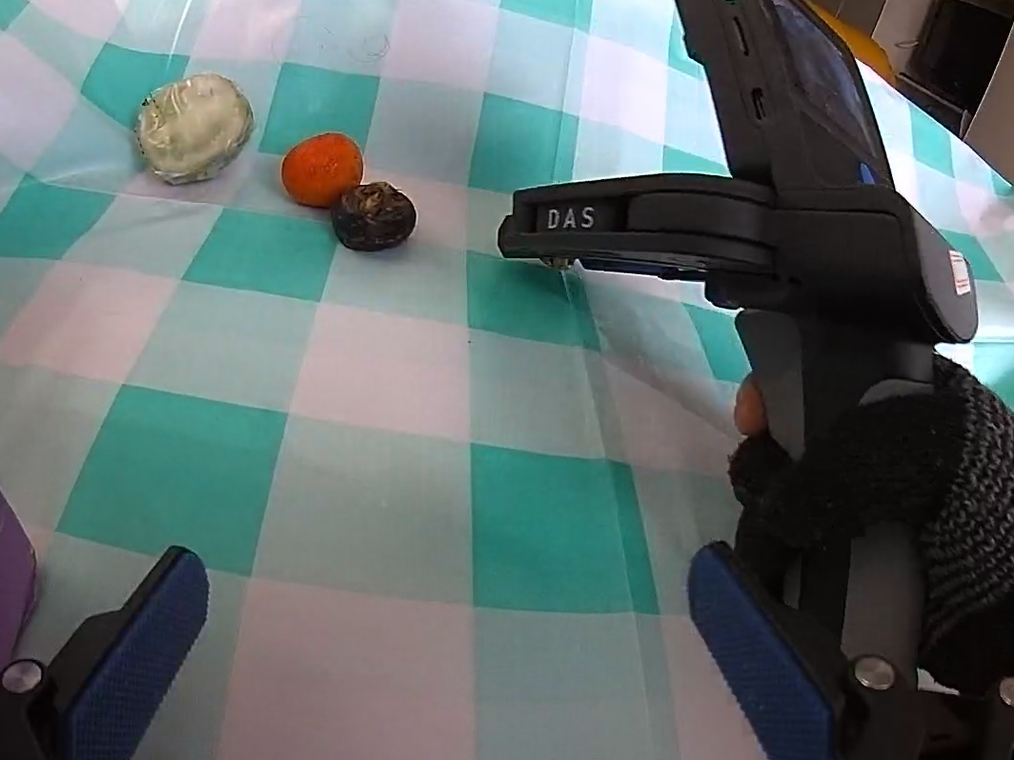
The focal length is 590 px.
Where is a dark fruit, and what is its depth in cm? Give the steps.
Location: (374, 216)
Edge pixels: (332, 224), (415, 210)
Apparent size = sqrt((415 - 332)^2 + (224 - 210)^2) = 84 px
True size: about 3.6 cm
Distance = focal length * true size / apparent size = 590 * 3.6 / 84 = 25.3 cm
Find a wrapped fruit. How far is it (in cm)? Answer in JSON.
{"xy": [195, 129], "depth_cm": 24.2}
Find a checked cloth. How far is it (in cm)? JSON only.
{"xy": [376, 448], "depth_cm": 17.5}
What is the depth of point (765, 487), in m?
0.144
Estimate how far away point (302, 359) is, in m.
0.194
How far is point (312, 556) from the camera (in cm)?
14.5
